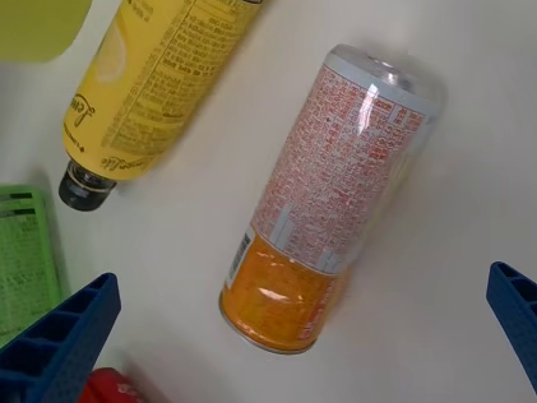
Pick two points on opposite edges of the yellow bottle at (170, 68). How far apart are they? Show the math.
Physical size ≈ 6.4 cm
Opposite edges: (105, 35), (210, 89)
Apparent size = √((210 − 105)² + (89 − 35)²) = 118 px
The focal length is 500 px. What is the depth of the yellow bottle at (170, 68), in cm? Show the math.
Depth = focal length × physical size / apparent size = 500 × 6.4 / 118 = 27.1 cm
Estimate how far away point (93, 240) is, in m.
0.380
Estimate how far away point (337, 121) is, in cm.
19.5
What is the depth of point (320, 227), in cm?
20.3
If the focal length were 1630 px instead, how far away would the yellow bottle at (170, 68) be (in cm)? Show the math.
Depth = focal length × physical size / apparent size = 1630 × 6.4 / 118 = 88.4 cm
